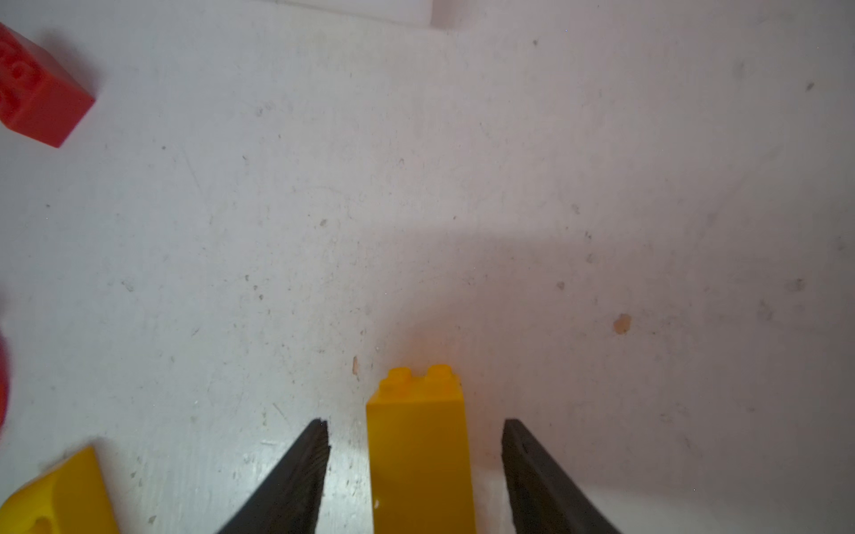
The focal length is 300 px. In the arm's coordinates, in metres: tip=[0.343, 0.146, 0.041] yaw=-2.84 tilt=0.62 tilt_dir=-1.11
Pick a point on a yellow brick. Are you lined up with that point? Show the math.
Yellow brick: at (417, 418)
Spot straight below the gripper: (416, 430)
Gap right in the picture: about 0.000 m
Gap up in the picture: about 0.004 m
Picture right, in the arm's axes = (cos(yaw), sin(yaw)) = (cos(-2.84), sin(-2.84)) = (-0.955, -0.297)
Picture up, in the arm's axes = (-sin(yaw), cos(yaw)) = (0.297, -0.955)
Move = gap right * picture right + gap up * picture up = 0.000 * (-0.955, -0.297) + 0.004 * (0.297, -0.955) = (0.001, -0.004) m
Goal = tip + move = (0.343, 0.146) + (0.001, -0.004) = (0.344, 0.142) m
Length of the move = sqrt(0.001^2 + (-0.004)^2) = 0.004 m
Lined up (within 0.02 m)? 0.004 < 0.02, so yes
